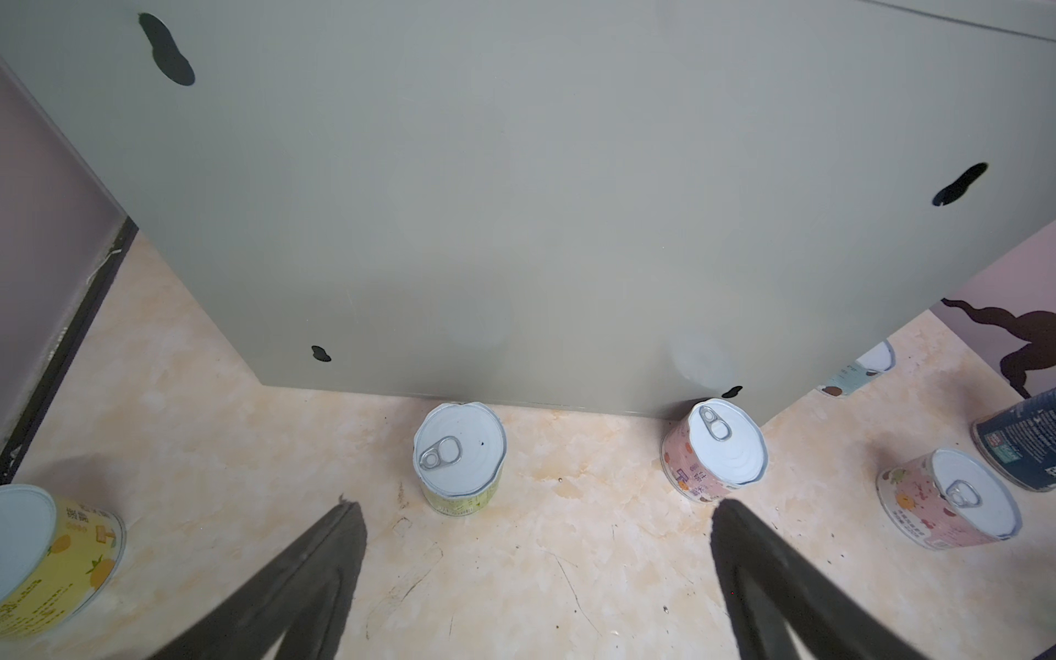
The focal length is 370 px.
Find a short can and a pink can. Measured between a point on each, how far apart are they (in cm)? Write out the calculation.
Short can: at (460, 438), depth ≈ 30.1 cm
Pink can: at (713, 450), depth ≈ 32.8 cm
Offset in the image plane ≈ 22.0 cm
Depth offset = 32.8 - 30.1 = 2.7 cm
Total distance = √(offset in the image plane² + depth offset²) = √(22.0² + 2.7²) = 22.2 cm
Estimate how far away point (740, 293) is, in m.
0.254
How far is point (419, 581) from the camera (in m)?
0.291
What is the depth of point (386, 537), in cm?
30.4
